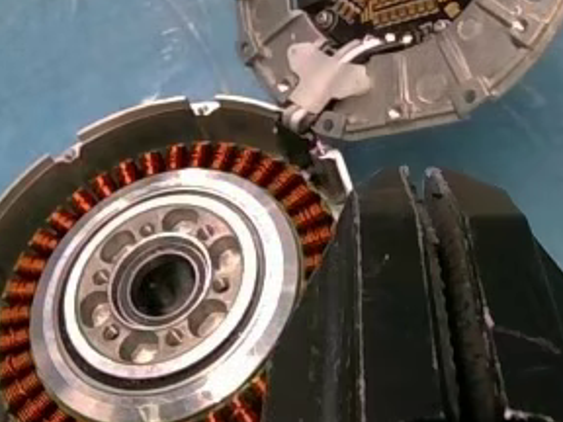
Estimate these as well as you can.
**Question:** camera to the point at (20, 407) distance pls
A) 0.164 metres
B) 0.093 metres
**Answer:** A

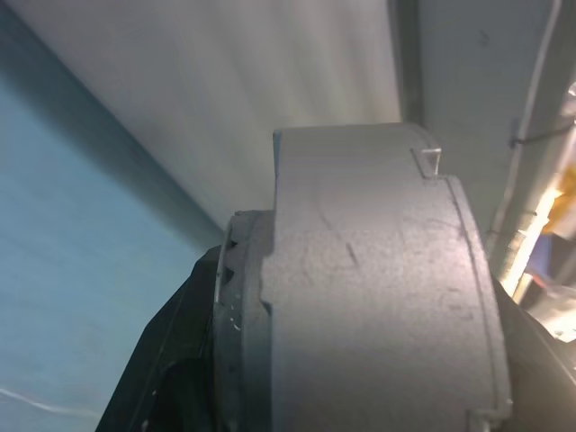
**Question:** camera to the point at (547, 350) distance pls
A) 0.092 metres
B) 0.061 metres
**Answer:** B

